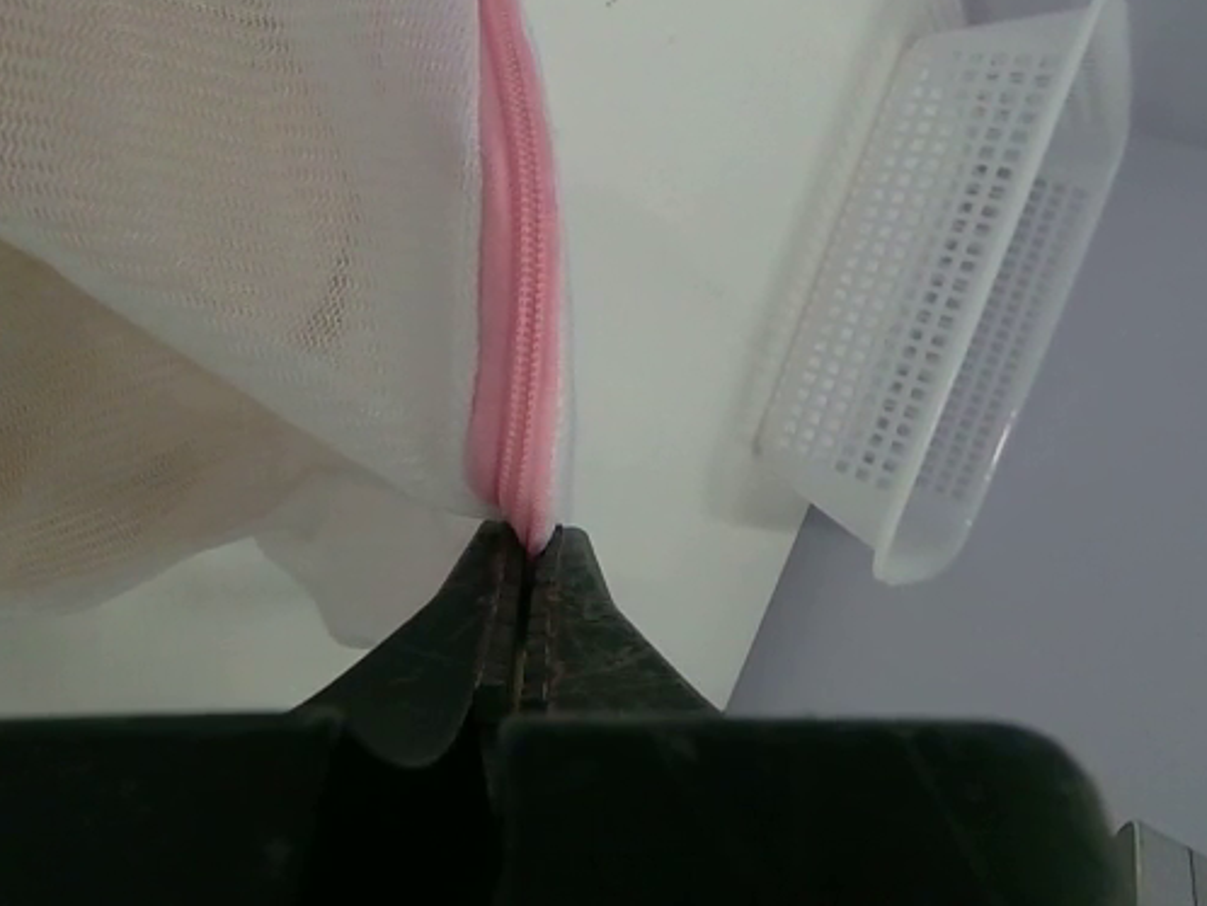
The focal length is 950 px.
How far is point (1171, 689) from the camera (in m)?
0.641
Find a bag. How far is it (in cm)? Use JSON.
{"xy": [173, 226], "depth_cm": 18.5}
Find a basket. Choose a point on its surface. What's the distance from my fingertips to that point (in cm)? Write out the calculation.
Where the fingertips would meet: at (534, 543), depth ~ 14.9 cm
Basket: at (992, 153), depth ~ 50.3 cm
Forward = object depth - fingertip depth = 50.3 - 14.9 = 35.4 cm
Right of the fingertips ~ 23.1 cm
Down from the fingertips ~ -16.9 cm
Total distance = sqrt(forward**2 + right**2 + down**2) = sqrt(35.4**2 + 23.1**2 + (-16.9)**2) = 45.5 cm
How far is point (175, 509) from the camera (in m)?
0.226
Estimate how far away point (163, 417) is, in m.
0.212
